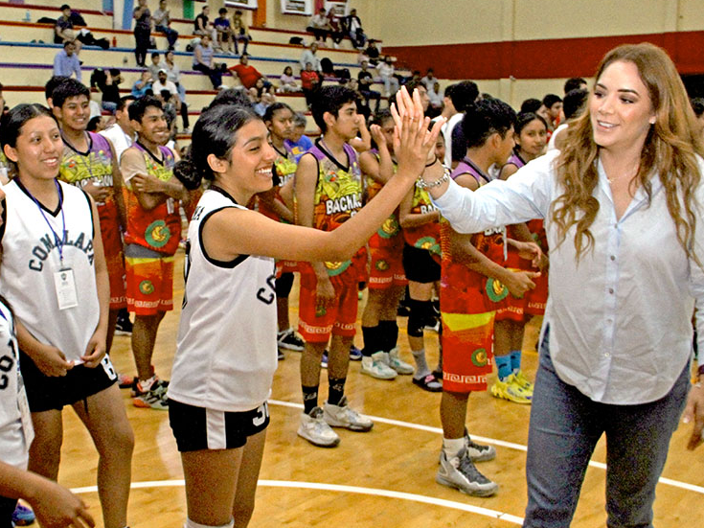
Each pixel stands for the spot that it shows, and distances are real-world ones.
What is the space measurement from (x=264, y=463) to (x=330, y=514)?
2.31 feet

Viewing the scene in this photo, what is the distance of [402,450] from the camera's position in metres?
4.70

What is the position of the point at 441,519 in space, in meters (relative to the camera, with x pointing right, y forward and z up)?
(0.42, 3.86, -1.20)

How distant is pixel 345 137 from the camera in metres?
4.83

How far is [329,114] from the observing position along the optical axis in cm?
475

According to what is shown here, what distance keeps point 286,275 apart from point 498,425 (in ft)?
7.60

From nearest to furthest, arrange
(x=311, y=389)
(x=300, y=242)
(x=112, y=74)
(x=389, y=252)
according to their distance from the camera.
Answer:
(x=300, y=242) < (x=311, y=389) < (x=389, y=252) < (x=112, y=74)

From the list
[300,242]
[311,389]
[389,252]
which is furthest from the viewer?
[389,252]

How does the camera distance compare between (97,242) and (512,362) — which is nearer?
(97,242)

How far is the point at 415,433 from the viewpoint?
497 cm

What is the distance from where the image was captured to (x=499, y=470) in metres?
4.43

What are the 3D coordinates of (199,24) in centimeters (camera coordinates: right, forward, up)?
(-353, 1892, 555)

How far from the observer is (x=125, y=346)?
6.68 m

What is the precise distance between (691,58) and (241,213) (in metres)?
17.5

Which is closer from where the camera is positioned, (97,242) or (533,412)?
(533,412)

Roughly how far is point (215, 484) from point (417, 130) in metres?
1.33

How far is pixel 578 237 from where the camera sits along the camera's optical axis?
8.04ft

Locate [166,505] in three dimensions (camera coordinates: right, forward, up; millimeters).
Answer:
(-890, 3899, -1156)

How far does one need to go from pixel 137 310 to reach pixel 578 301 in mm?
3421

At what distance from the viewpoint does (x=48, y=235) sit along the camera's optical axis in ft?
10.0

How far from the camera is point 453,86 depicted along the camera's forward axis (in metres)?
8.42

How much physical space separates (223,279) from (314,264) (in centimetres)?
192

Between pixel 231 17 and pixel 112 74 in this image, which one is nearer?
pixel 112 74
